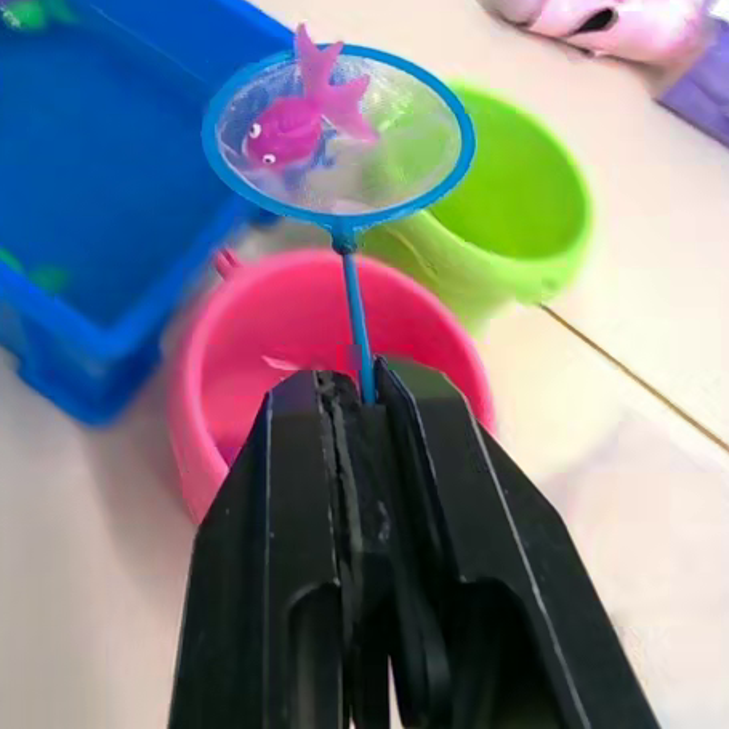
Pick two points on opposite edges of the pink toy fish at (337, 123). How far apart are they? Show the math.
Actual span ≈ 2.9 cm
Edges: (285, 98), (373, 140)
Apparent span = sqrt((373 - 285)^2 + (140 - 98)^2) = 98 px
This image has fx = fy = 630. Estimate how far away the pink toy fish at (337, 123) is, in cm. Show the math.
Distance from the camera = focal length * actual span / apparent span = 630 * 2.9 / 98 = 18.6 cm
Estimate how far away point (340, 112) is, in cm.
18.2
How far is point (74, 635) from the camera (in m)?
0.225
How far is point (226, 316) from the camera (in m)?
0.227
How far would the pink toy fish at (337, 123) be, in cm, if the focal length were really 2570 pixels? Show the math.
Distance from the camera = focal length * actual span / apparent span = 2570 * 2.9 / 98 = 76.1 cm
